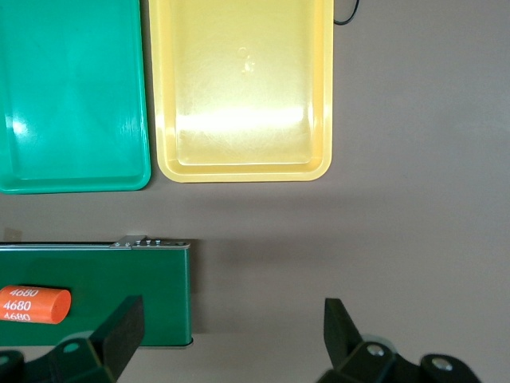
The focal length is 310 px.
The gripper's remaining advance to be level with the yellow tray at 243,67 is 0.337 meters.
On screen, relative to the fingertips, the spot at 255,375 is lower.
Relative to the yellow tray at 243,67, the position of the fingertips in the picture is lower.
